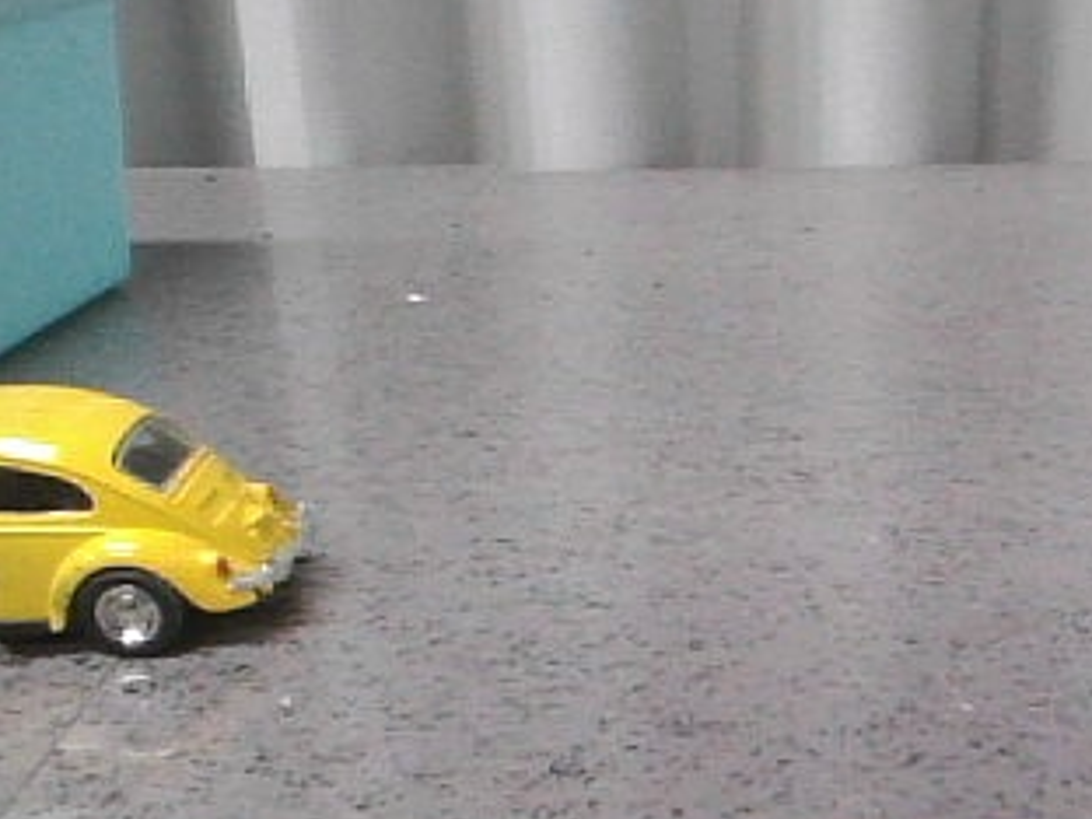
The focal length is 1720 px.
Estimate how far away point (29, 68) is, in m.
0.477
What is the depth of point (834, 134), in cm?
72.2
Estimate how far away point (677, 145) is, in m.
0.759
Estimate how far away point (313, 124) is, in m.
0.724
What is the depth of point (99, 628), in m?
0.305
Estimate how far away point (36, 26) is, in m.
0.476
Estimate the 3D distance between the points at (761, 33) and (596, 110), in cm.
11.0
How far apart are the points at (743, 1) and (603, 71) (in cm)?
10.1
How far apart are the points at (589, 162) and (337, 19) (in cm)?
12.1
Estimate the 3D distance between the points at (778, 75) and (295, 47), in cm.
21.3
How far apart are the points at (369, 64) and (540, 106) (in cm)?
7.9
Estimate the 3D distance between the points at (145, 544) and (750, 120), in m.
0.546
